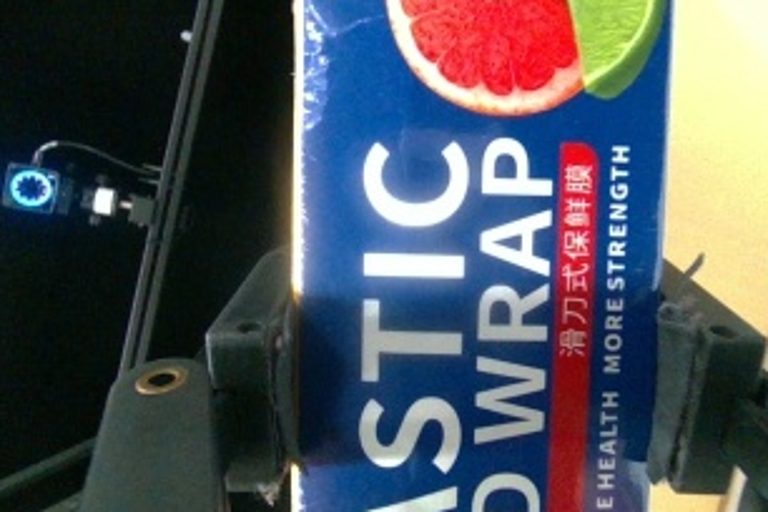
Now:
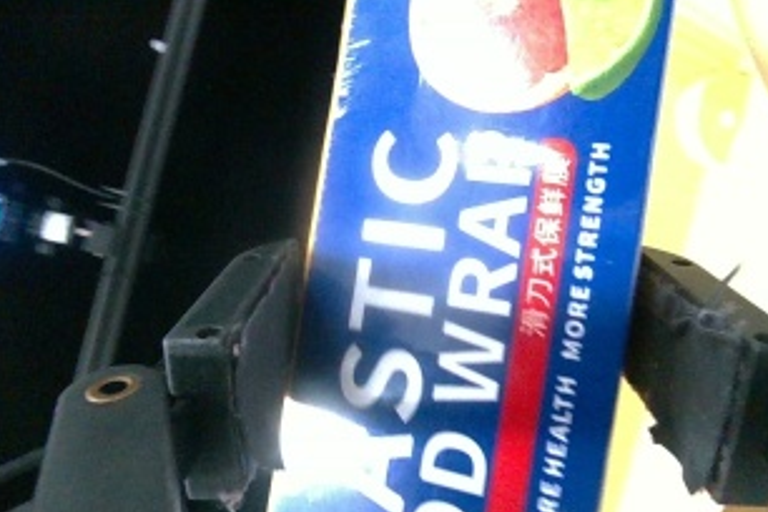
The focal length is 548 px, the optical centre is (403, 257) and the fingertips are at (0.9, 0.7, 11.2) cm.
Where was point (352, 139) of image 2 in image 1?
[333, 156]
